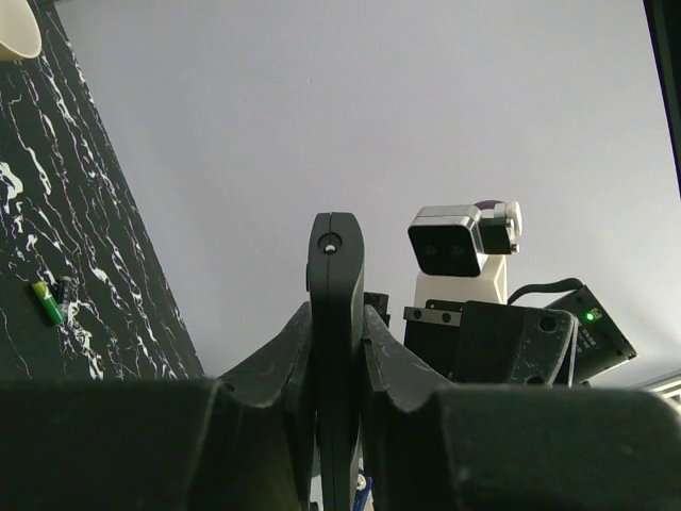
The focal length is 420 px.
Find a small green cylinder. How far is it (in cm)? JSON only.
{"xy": [40, 287], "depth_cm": 37.8}
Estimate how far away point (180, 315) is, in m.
0.687
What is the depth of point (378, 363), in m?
0.093
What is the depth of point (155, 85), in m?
0.699
